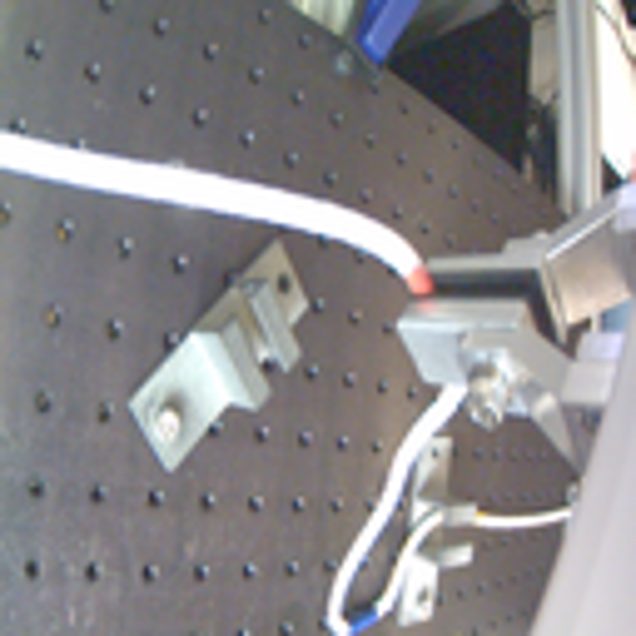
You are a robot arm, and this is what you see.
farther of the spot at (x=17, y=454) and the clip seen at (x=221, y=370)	clip seen at (x=221, y=370)
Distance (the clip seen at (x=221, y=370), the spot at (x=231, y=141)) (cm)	7.8
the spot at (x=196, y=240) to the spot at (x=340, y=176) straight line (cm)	8.6
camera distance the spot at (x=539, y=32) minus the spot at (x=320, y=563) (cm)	93.4
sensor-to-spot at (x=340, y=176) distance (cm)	26.9
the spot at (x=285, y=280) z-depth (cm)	24.9
